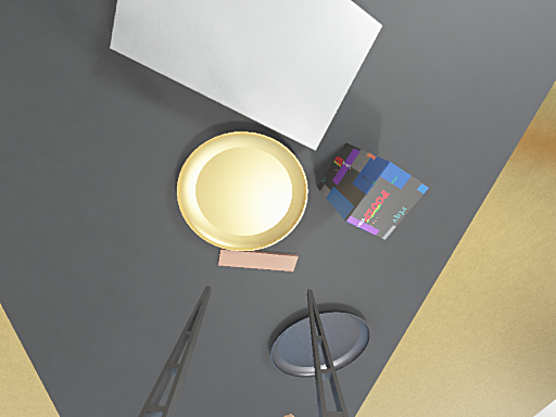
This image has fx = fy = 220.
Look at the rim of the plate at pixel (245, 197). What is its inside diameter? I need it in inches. approx. 6.0 in
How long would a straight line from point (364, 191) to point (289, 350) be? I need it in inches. approx. 14.8 in
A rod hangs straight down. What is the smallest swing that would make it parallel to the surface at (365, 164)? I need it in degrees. approx. 0 degrees
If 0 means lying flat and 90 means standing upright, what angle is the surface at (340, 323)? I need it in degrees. approx. 0 degrees
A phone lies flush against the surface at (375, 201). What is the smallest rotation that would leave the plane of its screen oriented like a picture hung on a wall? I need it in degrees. approx. 90 degrees
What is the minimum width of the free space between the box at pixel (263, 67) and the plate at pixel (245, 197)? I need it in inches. approx. 0.4 in
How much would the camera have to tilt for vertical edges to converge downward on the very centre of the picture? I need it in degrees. approx. 28 degrees
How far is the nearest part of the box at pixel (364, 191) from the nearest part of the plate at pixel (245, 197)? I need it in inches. approx. 0.6 in
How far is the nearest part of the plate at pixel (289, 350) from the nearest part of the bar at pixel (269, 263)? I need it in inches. approx. 3.9 in
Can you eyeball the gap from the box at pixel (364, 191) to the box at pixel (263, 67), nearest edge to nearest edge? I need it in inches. approx. 1.5 in
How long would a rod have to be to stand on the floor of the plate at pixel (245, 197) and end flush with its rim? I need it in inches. approx. 0.4 in
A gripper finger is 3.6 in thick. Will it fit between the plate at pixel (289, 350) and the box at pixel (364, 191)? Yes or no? yes
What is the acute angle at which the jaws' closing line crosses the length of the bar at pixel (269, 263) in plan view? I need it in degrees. approx. 11 degrees
